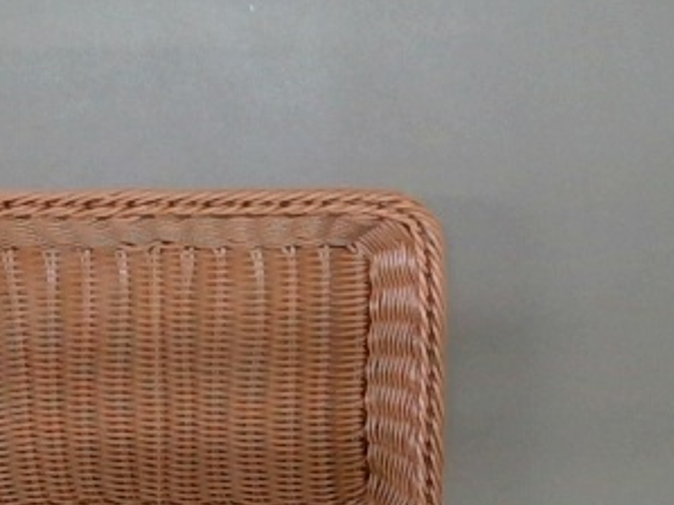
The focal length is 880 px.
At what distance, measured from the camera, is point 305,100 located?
54.3 cm

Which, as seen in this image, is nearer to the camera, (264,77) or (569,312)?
(264,77)

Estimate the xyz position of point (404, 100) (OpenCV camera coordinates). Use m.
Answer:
(0.039, -0.093, 0.551)

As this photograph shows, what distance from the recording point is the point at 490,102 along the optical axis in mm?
558

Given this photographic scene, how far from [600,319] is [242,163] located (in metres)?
0.248

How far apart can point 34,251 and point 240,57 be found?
17.6 centimetres

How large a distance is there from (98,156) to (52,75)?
0.056m

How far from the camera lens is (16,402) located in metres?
0.541

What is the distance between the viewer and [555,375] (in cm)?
58.2

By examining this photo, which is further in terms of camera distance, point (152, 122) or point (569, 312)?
point (569, 312)

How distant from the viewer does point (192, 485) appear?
0.561 metres

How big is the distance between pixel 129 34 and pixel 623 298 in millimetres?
350

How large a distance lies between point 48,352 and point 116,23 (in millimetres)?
210

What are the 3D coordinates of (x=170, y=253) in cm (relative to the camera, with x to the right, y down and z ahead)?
(-10.6, 0.1, 54.3)

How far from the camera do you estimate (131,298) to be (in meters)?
0.543

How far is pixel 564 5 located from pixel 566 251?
0.150 m

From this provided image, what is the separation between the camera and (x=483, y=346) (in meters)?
0.574

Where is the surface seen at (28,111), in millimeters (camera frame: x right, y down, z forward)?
(-191, -87, 523)

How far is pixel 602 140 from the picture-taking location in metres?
0.569

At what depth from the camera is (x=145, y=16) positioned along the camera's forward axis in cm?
52.6

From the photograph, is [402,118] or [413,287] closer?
[413,287]
